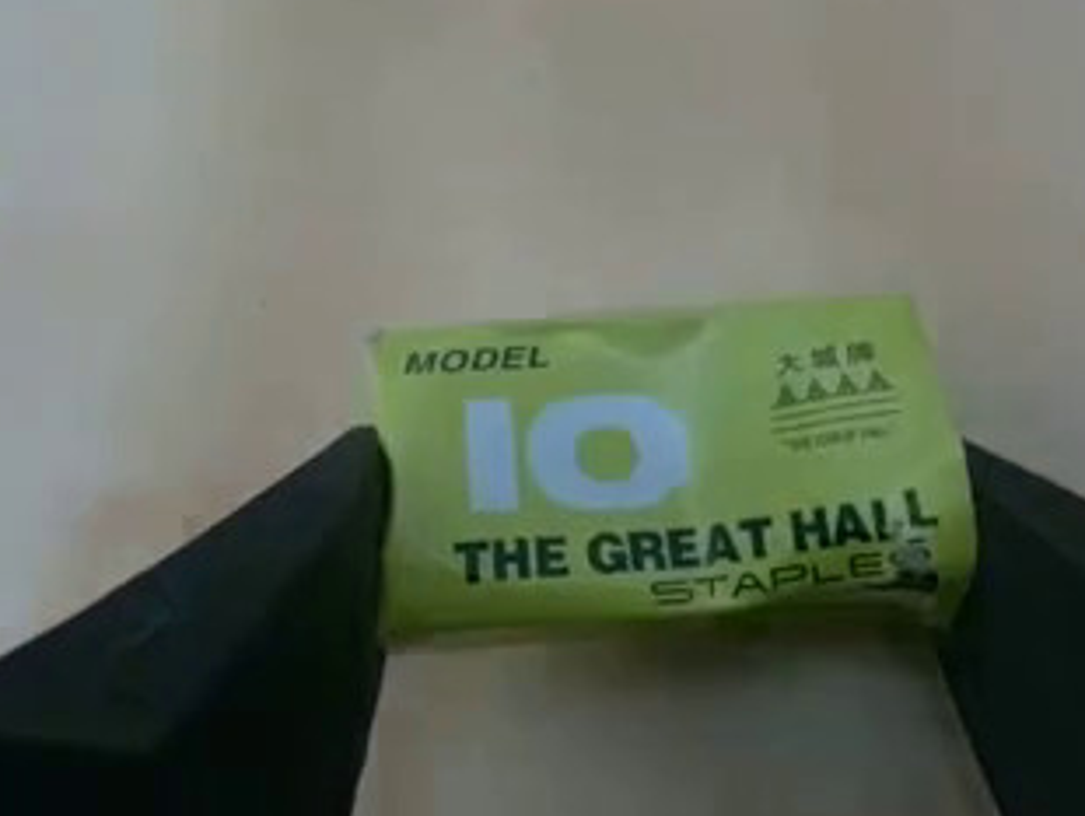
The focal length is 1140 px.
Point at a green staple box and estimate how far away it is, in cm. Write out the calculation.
Position in the image: (673, 464)
Edges: (393, 478), (963, 459)
Size in pixels = √((963 − 393)² + (478 − 459)²) = 570 px
True size ≈ 4.8 cm
Depth = focal length × true size ÷ size in pixels = 1140 × 4.8 ÷ 570 = 9.6 cm
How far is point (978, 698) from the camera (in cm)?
9.1
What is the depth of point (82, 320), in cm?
13.7
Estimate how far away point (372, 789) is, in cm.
10.5
